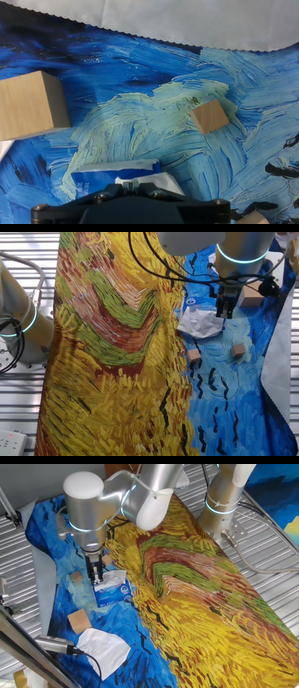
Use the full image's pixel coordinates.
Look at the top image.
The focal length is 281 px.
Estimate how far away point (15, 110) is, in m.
0.283
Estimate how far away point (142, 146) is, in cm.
33.2
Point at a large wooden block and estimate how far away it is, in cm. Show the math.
Pixel: (27, 104)
Edges: (21, 75), (35, 135)
Size in pixels = √((35 − 21)² + (135 − 75)²) = 62 px
Physical size ≈ 6.2 cm
Depth = focal length × physical size ÷ size in pixels = 281 × 6.2 ÷ 62 = 28.1 cm
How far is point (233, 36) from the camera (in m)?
0.333
